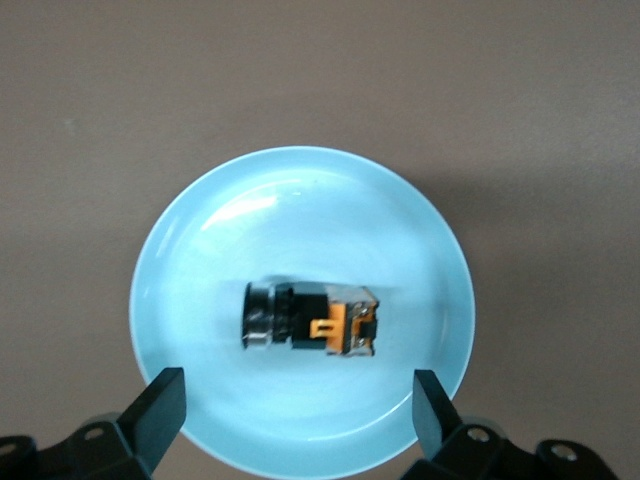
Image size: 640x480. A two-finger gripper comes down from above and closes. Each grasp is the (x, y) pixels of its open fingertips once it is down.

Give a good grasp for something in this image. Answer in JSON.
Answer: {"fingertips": [[310, 355], [315, 265]]}

